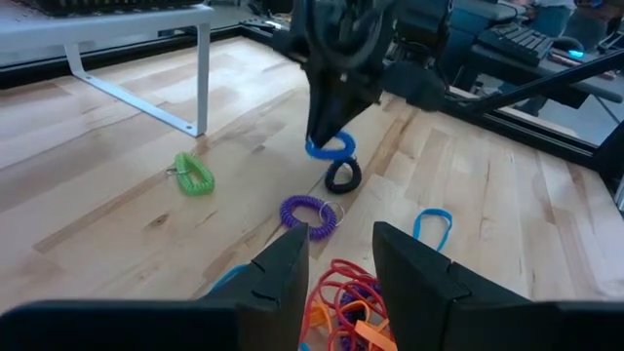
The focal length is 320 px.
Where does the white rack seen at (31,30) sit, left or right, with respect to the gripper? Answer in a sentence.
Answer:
From the hand's current position, the white rack seen at (31,30) is to the left.
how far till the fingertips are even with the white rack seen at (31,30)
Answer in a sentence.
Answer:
To be level with the white rack seen at (31,30), the gripper must still advance 10.1 centimeters.
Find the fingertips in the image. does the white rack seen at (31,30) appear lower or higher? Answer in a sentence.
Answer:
In the image, the white rack seen at (31,30) appears higher than the fingertips.
